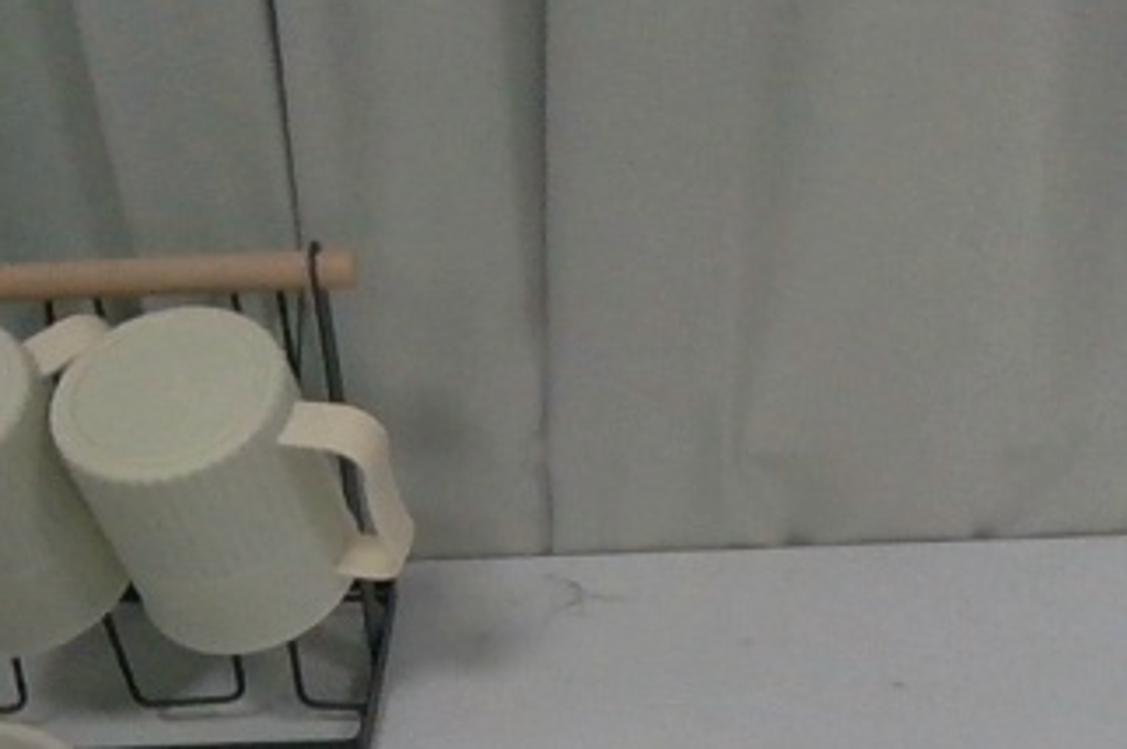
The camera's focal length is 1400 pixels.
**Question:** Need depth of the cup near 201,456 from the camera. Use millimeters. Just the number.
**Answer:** 422

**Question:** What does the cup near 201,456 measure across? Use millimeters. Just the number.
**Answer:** 86

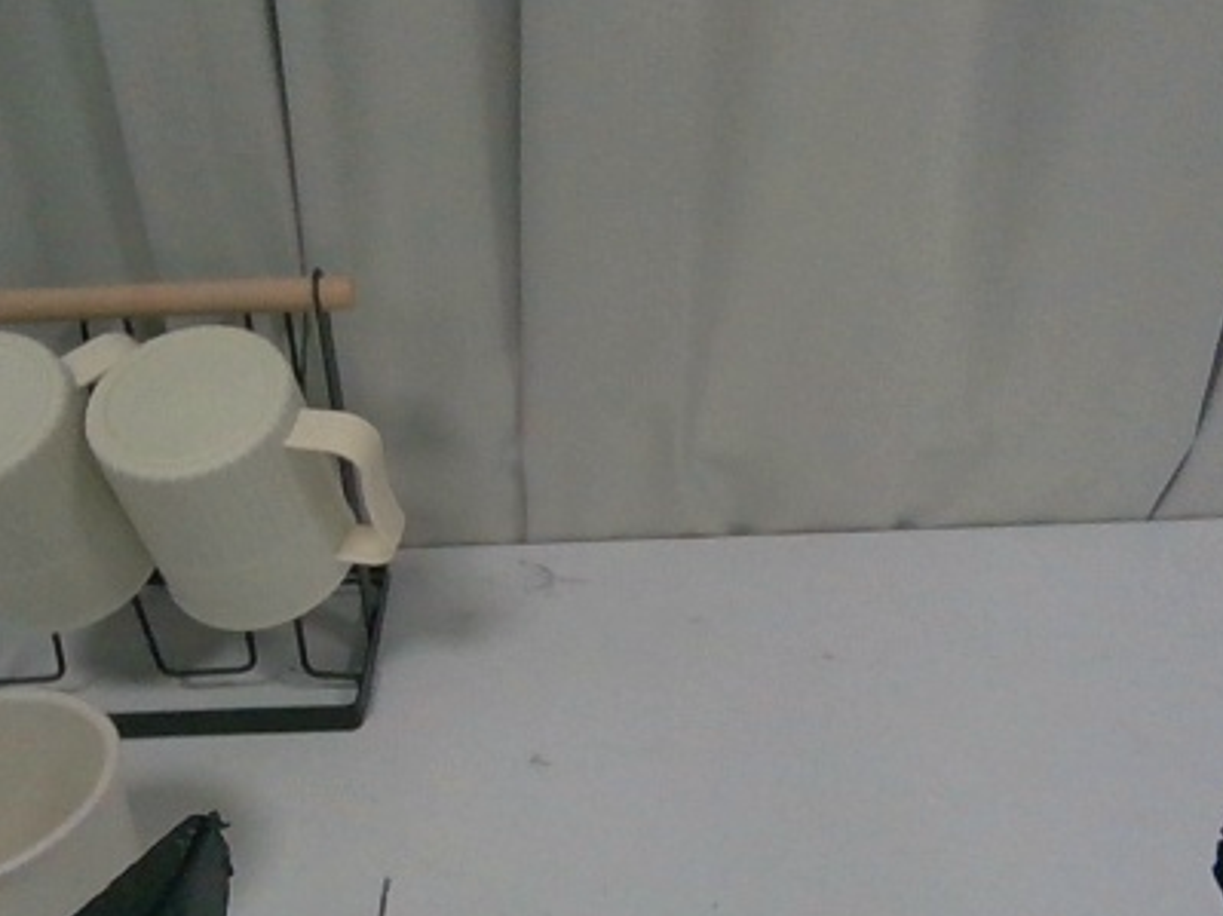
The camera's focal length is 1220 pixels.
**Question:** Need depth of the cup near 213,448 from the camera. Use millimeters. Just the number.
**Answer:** 423

